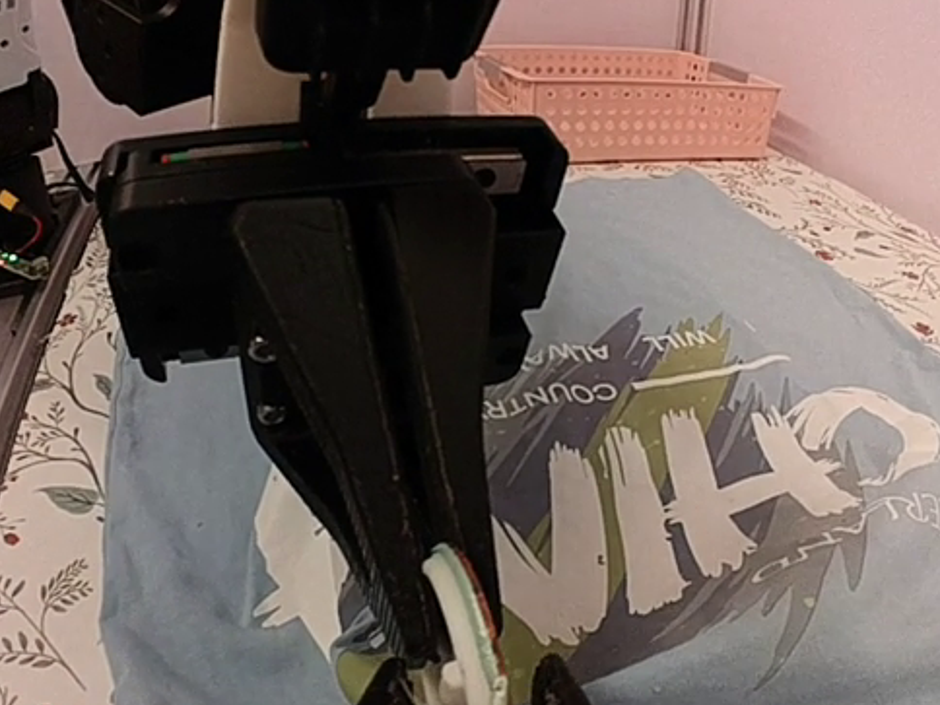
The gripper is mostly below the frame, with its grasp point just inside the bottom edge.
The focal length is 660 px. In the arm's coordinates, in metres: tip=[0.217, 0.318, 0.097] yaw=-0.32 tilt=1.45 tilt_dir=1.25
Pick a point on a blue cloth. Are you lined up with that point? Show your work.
Blue cloth: at (793, 550)
Where the gripper would land, going straight down: (470, 681)
Offset right in the picture ≈ 0.124 m
Offset up in the picture ≈ 0.092 m
Picture right, in the arm's axes = (cos(yaw), sin(yaw)) = (cos(-0.32), sin(-0.32)) = (0.949, -0.315)
Picture up, in the arm's axes = (-sin(yaw), cos(yaw)) = (0.315, 0.949)
Move = offset right × picture right + offset up × picture up = 0.124 × (0.949, -0.315) + 0.092 × (0.315, 0.949) = (0.147, 0.048) m
New position = tip + move = (0.217, 0.318) + (0.147, 0.048) = (0.364, 0.366) m
Length of the move = √(0.147² + 0.048²) = 0.155 m
Lined up (within 0.02 m)? 0.155 ≥ 0.02, so no
